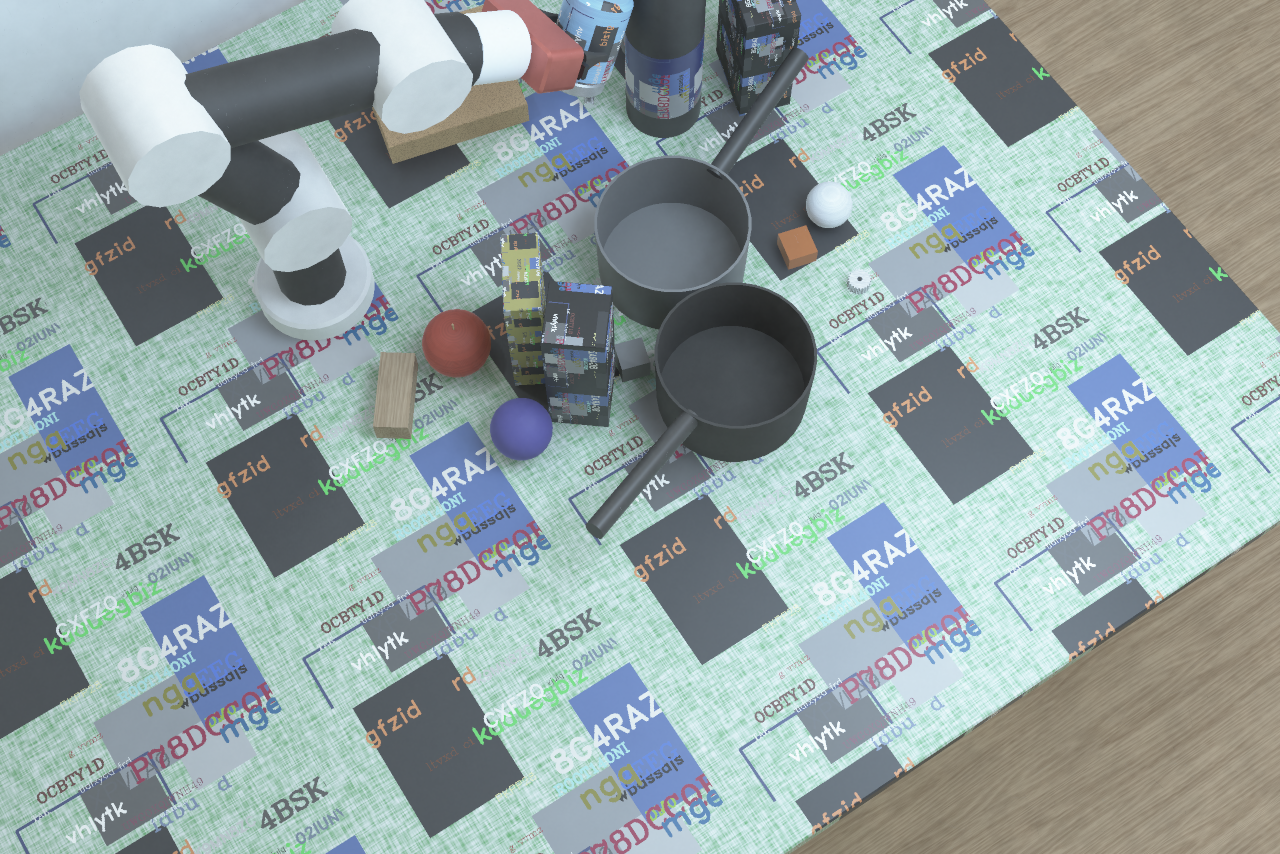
In camera coordinates, the gear near (859,281) has a depth of 2.0 m.
Of the box near (755,45) and the surface at (233,124), the more distant from the viewpoint is the box near (755,45).
Of the jar near (595,36) and the surface at (254,46), nearest the camera position is the jar near (595,36).
Between the cube near (632,359) and the box near (755,45), the distance is 0.4 m.
From the lens, the cube near (632,359) is about 1.9 m away.
The surface at (283,492) appears at a camera distance of 1.9 m.
